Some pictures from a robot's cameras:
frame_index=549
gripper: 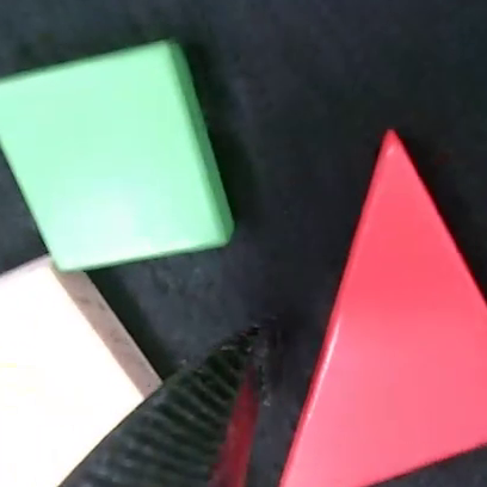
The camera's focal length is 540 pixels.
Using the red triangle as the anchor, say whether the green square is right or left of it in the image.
left
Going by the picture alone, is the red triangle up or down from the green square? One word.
down
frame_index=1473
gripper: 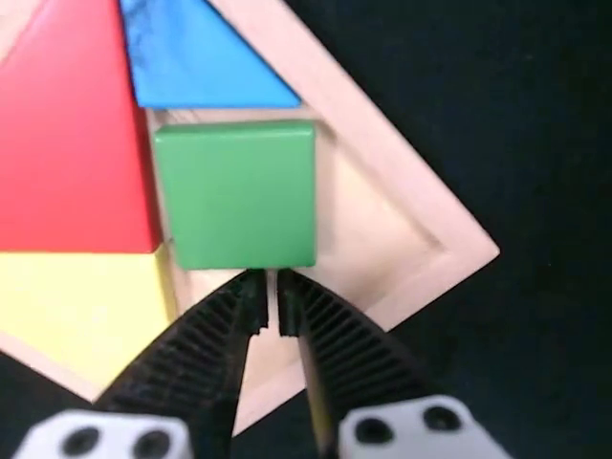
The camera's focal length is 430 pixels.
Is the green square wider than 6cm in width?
no
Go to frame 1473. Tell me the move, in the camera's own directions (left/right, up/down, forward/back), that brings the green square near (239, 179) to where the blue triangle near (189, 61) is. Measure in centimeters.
left 0.9, up 2.3, back 1.1
